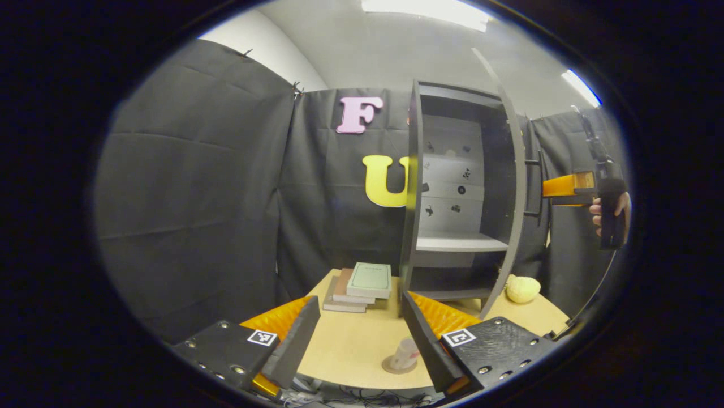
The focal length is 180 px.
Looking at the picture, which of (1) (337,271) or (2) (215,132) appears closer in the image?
(2) (215,132)

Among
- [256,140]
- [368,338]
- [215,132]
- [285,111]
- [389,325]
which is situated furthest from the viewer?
[285,111]

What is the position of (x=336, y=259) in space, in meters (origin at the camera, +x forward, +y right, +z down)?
(1.141, -0.152, 0.390)

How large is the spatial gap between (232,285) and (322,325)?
0.620 metres

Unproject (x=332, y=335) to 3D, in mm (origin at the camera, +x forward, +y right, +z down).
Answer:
(493, -100, 524)

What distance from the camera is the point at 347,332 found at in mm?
516

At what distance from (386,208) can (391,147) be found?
0.462 metres

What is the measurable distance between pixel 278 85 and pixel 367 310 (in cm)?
184.4

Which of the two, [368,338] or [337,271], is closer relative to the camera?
[368,338]

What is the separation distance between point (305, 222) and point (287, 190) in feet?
0.935

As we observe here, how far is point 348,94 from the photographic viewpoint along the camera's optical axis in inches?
47.23

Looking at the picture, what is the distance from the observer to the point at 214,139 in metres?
0.669

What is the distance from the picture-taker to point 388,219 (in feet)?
3.535

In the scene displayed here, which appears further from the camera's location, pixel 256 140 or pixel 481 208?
pixel 256 140

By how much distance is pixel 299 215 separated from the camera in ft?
3.875

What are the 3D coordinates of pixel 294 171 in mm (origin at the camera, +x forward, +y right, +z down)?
(1170, -452, -275)

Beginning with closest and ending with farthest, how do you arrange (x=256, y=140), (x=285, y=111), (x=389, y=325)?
(x=389, y=325)
(x=256, y=140)
(x=285, y=111)

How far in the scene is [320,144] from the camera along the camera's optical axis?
117.9 centimetres

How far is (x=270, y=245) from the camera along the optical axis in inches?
41.98

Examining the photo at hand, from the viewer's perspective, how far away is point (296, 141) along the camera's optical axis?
118.0 cm

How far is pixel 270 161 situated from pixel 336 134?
0.509m

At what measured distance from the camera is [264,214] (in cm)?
104.6

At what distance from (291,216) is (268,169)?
0.394m
